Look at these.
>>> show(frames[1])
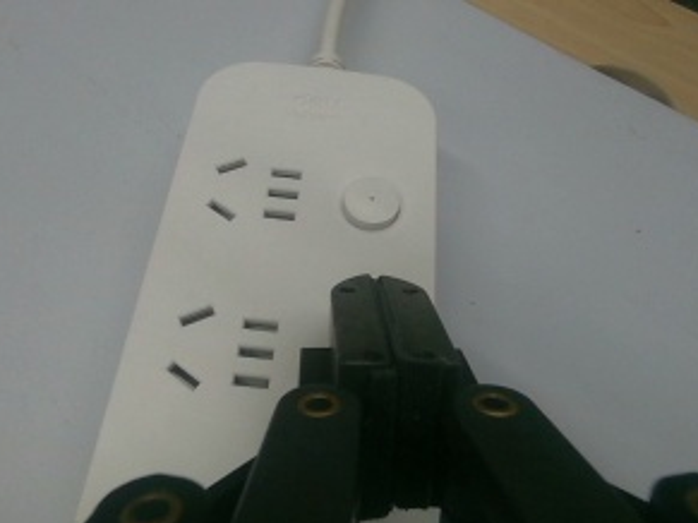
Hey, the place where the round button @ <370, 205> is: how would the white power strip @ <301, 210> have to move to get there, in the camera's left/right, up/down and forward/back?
1.7 centimeters right, 0.1 centimeters up and 0.0 centimeters forward
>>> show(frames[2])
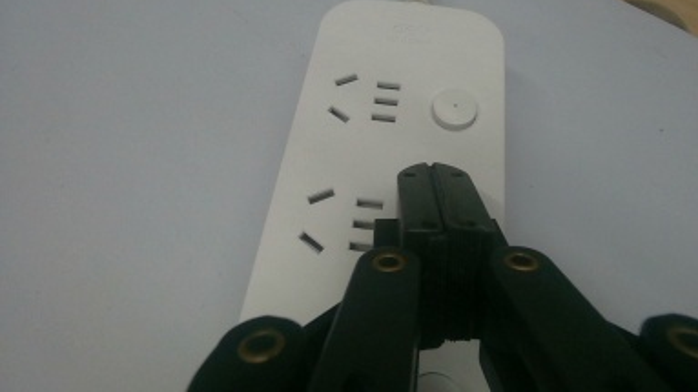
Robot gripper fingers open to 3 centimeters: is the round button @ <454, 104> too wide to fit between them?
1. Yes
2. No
2
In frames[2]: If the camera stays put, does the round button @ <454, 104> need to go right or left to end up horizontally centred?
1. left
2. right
1
